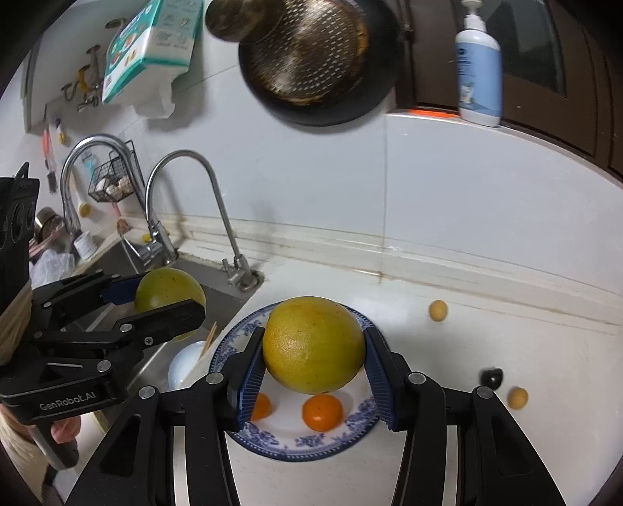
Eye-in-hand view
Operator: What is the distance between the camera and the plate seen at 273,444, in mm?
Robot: Around 186 millimeters
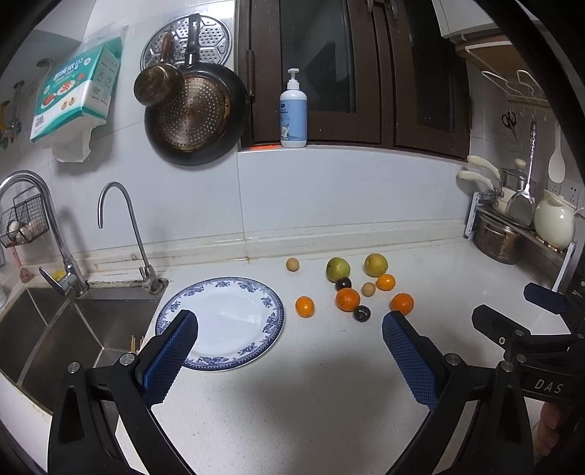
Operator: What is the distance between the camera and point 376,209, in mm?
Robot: Around 537 millimeters
